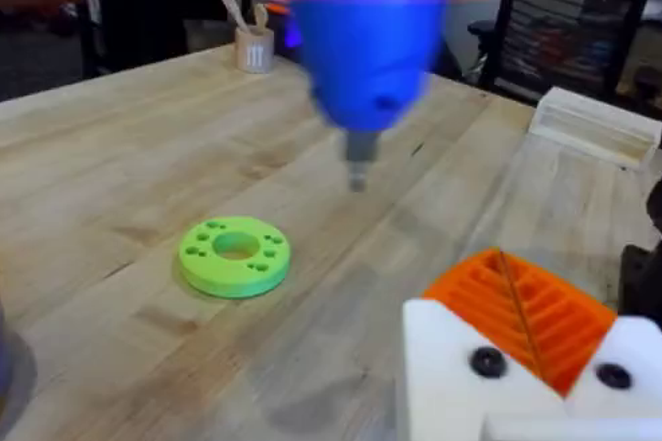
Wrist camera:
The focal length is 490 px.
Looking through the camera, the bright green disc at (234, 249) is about 431 mm away.
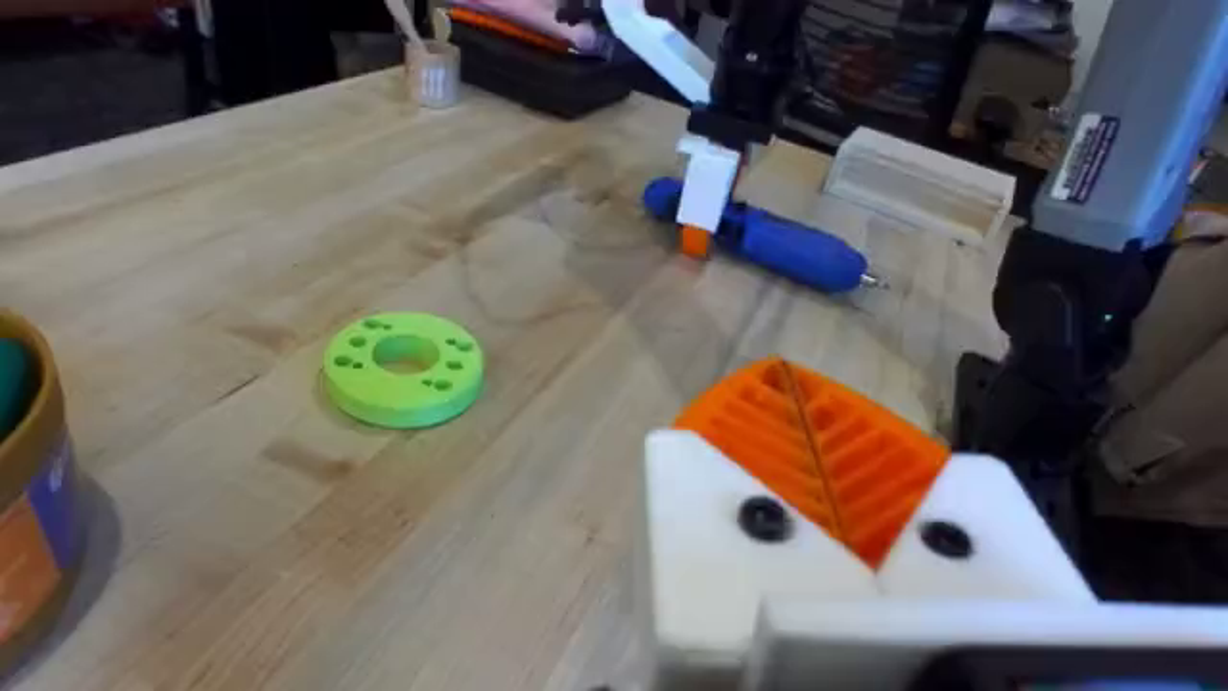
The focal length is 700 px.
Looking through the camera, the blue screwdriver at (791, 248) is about 592 mm away.
